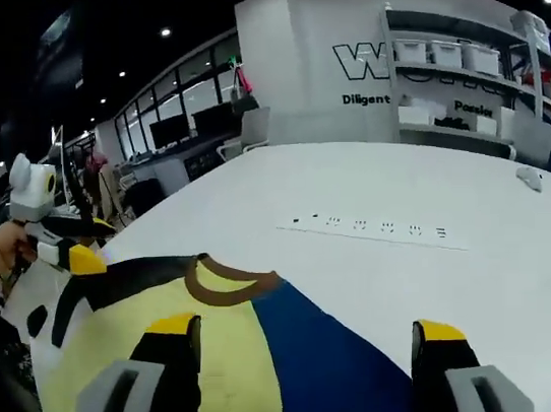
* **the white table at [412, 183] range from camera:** 39.2 centimeters
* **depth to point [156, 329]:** 8.1 centimeters
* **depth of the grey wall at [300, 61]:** 196.1 centimeters
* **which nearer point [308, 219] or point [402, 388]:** point [402, 388]
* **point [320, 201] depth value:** 39.2 centimeters
